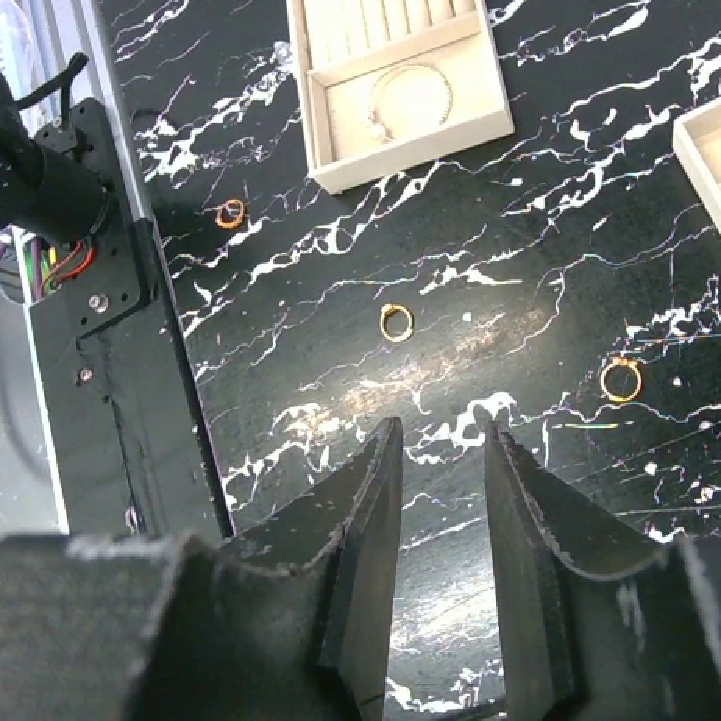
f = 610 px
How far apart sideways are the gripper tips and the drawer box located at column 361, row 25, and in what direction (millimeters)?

left: 58mm

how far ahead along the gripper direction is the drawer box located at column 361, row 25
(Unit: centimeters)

36.7cm

